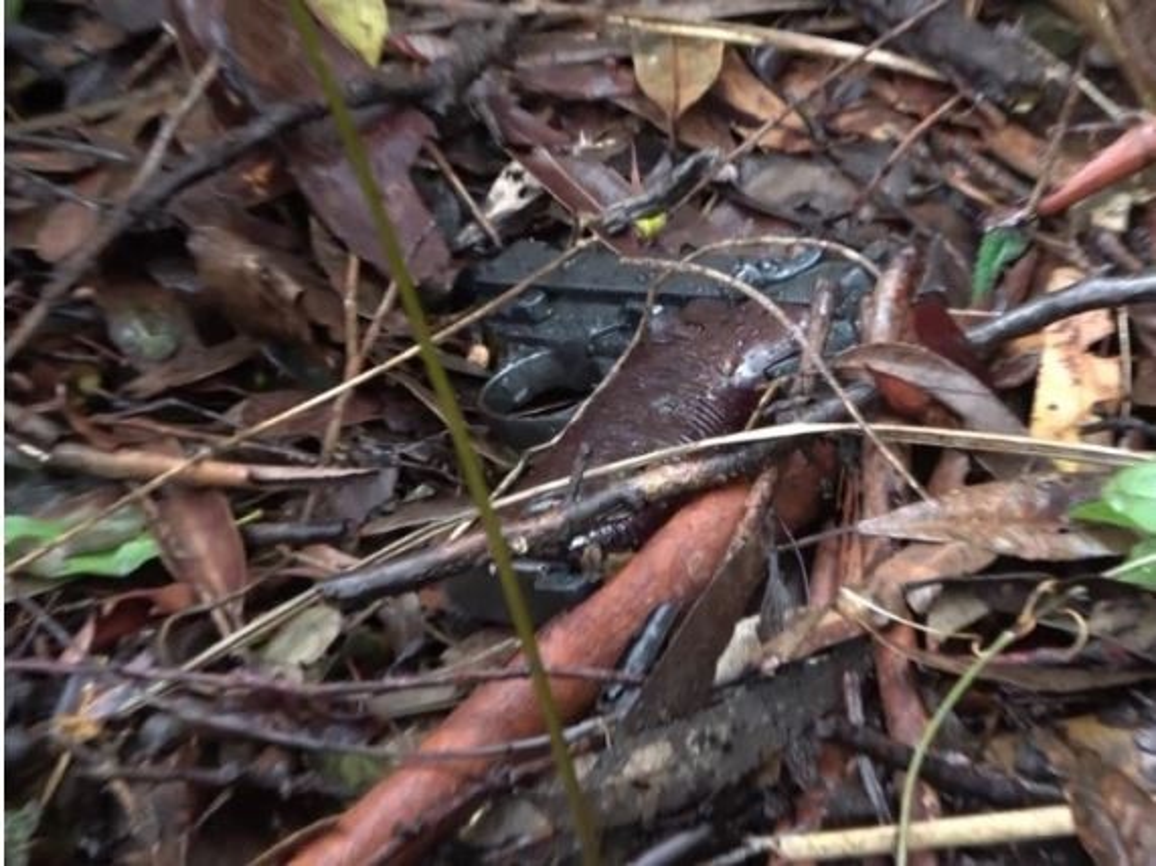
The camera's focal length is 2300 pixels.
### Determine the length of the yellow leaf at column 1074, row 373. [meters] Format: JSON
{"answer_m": 0.075}

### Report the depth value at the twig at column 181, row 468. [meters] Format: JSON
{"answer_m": 0.883}

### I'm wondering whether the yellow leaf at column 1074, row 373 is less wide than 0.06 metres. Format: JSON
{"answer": true}

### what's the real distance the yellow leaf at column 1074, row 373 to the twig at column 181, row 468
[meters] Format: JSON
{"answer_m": 0.345}

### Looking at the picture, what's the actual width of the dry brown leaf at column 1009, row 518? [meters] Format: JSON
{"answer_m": 0.026}

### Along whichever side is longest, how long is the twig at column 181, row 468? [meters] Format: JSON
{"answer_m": 0.137}

